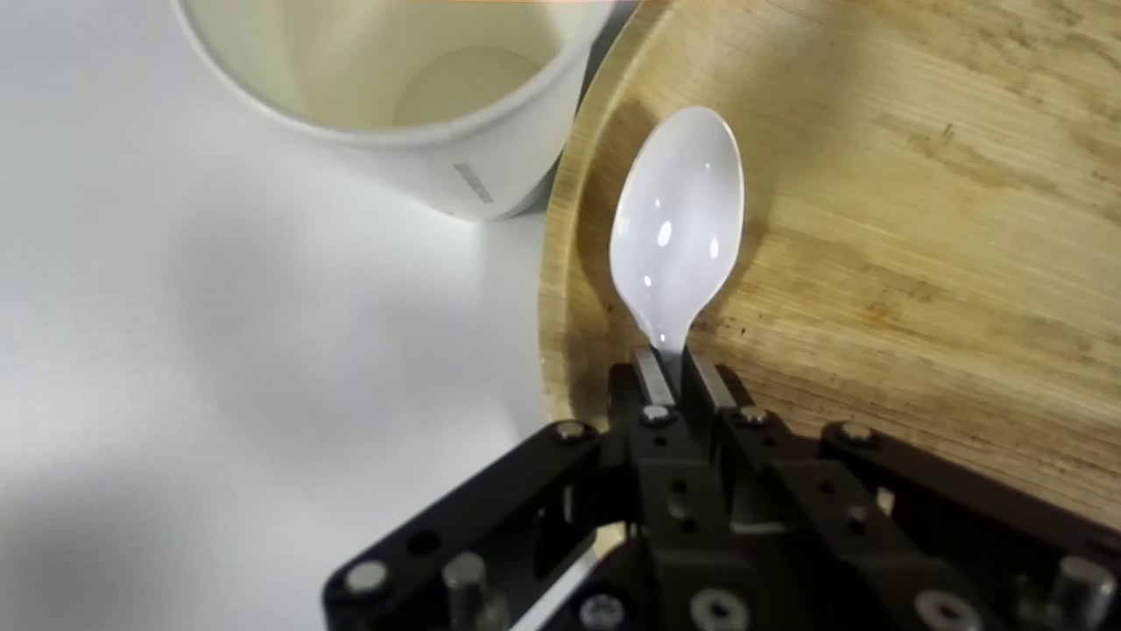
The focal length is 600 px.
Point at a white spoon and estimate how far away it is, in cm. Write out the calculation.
Location: (679, 216)
Opposite edges: (636, 322), (723, 120)
Size in pixels = √((723 - 636)² + (322 - 120)²) = 220 px
Actual size ≈ 5.8 cm
Depth = focal length · actual size / size in pixels = 600 · 5.8 / 220 = 15.8 cm
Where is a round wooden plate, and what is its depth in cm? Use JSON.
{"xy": [913, 314], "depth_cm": 16.6}
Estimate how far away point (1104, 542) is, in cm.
8.9
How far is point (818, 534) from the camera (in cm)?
8.5
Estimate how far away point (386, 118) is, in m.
0.18
